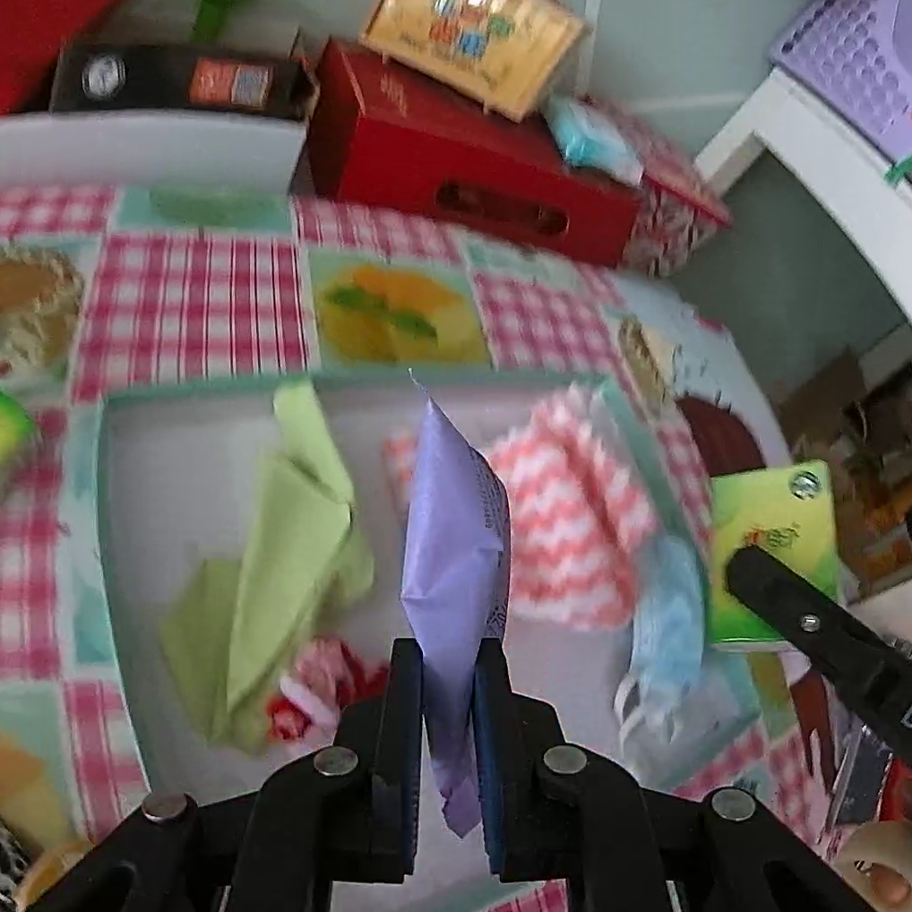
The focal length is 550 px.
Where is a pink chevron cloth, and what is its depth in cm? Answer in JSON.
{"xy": [583, 515], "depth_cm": 24.2}
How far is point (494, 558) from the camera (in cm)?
11.9
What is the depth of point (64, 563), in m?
0.182
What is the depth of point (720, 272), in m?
0.951
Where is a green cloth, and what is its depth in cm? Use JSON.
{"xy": [240, 620], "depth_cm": 19.1}
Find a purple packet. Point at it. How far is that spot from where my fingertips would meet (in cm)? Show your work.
Where the fingertips would meet: at (437, 658), depth: about 13.1 cm
Purple packet: at (459, 523), depth: about 12.0 cm
Ahead = object depth - fingertip depth = 12.0 - 13.1 = -1.1 cm
Right of the fingertips: about 0.5 cm
Down from the fingertips: about -3.3 cm
Straight-line distance = sqrt(ahead^2 + right^2 + down^2) = sqrt((-1.1)^2 + 0.5^2 + (-3.3)^2) = 3.5 cm
